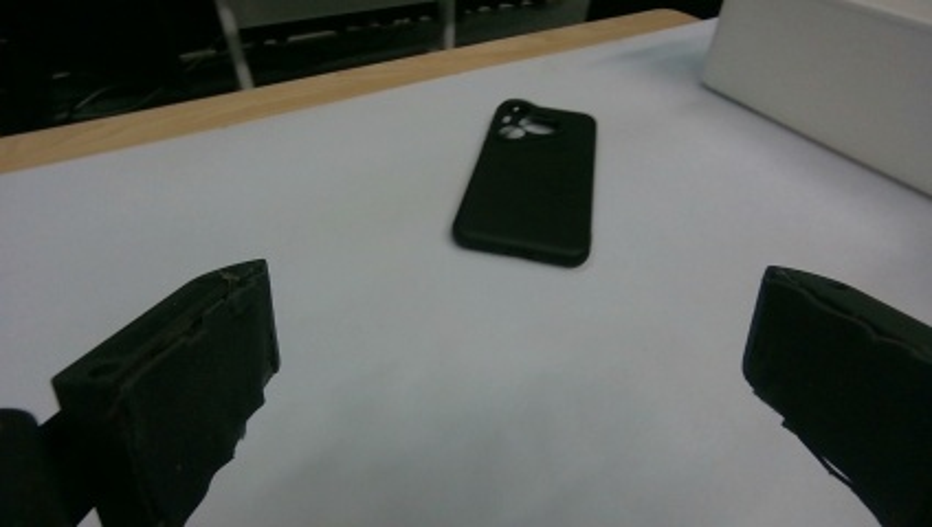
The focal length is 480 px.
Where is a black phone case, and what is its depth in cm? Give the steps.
Pixel: (526, 207)
Opposite edges: (476, 170), (592, 193)
Span in pixels = sqrt((592 - 476)^2 + (193 - 170)^2) = 118 px
Physical span ≈ 7.4 cm
Depth = focal length * physical span / span in pixels = 480 * 7.4 / 118 = 30.1 cm
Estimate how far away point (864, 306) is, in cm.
7.0
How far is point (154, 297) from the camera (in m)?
0.23
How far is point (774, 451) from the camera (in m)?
0.19
